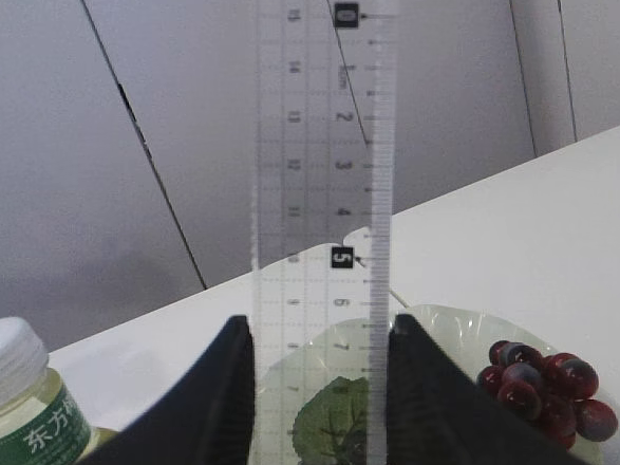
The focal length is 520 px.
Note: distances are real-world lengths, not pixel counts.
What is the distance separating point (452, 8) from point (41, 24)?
31.56 inches

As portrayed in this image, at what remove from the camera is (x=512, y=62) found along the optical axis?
118.0 cm

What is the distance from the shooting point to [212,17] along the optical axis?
0.96m

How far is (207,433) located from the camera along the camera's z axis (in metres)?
0.07

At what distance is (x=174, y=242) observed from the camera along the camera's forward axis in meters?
1.06

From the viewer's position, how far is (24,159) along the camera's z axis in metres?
0.94

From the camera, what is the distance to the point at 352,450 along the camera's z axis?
0.400 feet

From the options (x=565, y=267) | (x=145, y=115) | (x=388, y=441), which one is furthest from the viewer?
(x=145, y=115)

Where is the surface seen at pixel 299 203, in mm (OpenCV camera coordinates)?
(-2, -7, 118)

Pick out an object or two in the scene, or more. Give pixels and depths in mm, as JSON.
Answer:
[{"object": "ruler", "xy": [322, 179], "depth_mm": 117}]

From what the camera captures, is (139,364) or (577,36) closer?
(139,364)

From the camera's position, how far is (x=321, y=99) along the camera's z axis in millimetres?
117

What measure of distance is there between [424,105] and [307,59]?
108.7cm

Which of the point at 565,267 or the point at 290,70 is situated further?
the point at 565,267

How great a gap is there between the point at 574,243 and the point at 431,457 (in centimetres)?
52.1

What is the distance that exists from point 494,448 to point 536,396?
0.611 feet

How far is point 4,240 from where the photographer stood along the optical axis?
974 millimetres

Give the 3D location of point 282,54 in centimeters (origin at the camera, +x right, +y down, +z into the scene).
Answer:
(-0.6, -4.0, 11.7)
